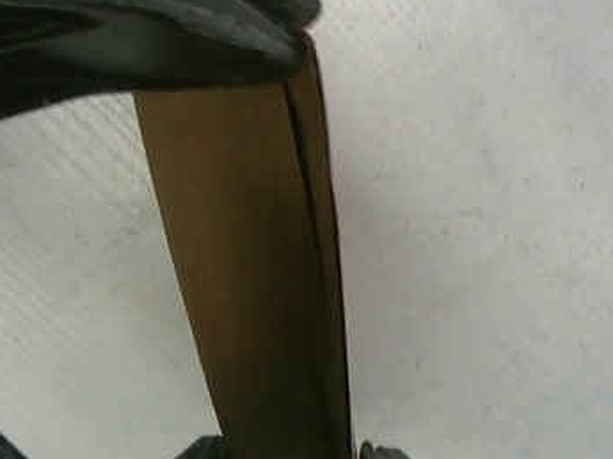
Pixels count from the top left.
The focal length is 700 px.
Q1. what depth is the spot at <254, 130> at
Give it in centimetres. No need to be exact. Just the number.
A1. 12

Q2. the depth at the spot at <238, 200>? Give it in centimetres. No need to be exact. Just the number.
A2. 12

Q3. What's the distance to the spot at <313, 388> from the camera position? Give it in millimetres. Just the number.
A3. 126

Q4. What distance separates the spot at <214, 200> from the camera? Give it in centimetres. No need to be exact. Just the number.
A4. 12

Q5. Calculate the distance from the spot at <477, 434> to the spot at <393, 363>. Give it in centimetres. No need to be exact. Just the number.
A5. 4

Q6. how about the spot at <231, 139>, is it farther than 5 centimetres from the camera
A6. Yes.

